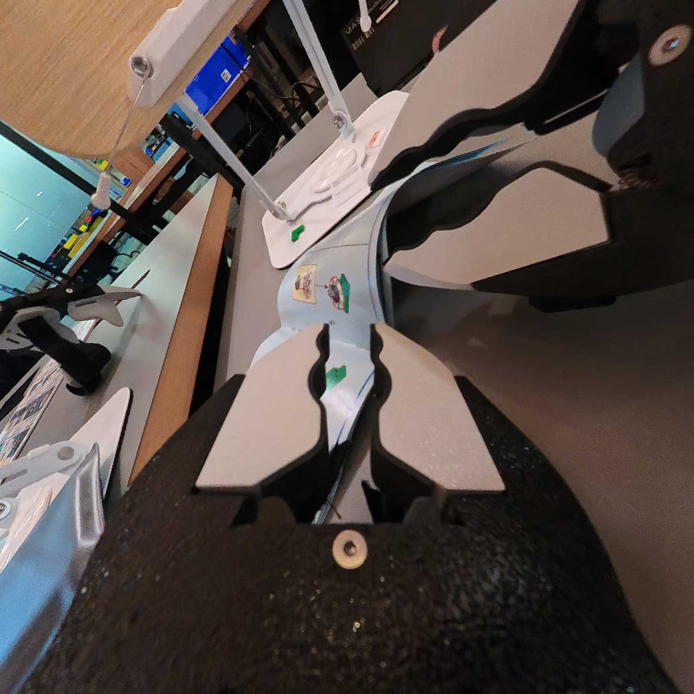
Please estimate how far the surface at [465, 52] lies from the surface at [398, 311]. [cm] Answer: It comes to 12.3 cm.
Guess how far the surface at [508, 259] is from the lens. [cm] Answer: I'd estimate 9.7 cm.
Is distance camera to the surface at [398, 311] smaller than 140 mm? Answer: no
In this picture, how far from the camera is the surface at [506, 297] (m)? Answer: 0.154 m, roughly.
